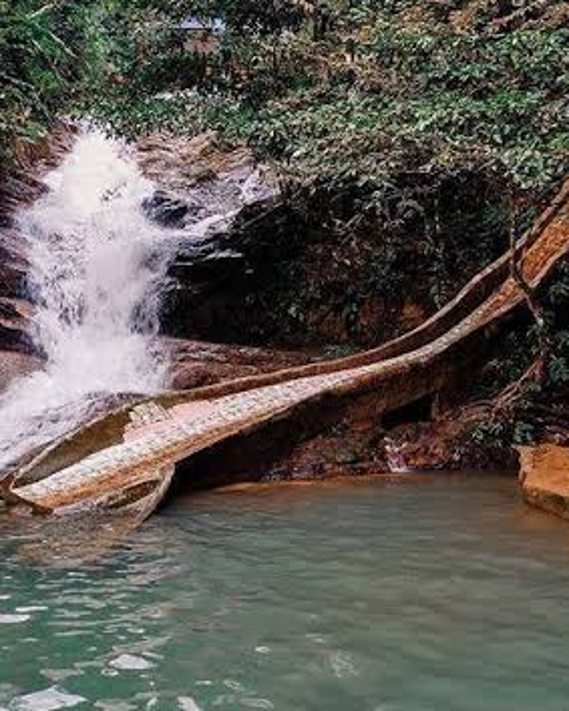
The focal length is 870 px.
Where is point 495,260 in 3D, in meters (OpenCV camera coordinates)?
(2.97, -1.34, 12.42)

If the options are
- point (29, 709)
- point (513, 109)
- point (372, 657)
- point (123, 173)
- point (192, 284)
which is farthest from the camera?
point (123, 173)

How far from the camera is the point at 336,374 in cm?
995

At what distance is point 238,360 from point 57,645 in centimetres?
795

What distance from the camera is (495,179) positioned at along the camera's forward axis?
1055 cm

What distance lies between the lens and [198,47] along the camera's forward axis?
1308 cm

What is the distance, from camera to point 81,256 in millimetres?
14245

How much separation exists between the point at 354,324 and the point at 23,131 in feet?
20.5

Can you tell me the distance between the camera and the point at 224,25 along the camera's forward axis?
1212cm

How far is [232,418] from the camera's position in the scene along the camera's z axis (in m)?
8.57

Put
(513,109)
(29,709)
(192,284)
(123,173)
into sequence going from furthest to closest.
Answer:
(123,173) → (192,284) → (513,109) → (29,709)

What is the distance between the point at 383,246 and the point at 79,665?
33.1 ft

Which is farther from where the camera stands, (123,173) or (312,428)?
(123,173)

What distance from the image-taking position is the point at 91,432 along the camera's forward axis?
8.50 metres

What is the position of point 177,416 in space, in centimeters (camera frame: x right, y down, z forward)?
(-109, 63, 885)

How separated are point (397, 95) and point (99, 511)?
5480 mm

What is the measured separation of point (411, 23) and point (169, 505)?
5857mm

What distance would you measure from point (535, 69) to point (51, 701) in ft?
25.0

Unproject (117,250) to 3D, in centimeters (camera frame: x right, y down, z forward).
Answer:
(-274, -173, 1428)

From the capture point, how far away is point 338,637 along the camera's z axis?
4124 millimetres

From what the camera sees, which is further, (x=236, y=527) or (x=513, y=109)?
(x=513, y=109)

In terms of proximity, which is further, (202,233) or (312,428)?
(202,233)

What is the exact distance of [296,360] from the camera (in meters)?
11.8
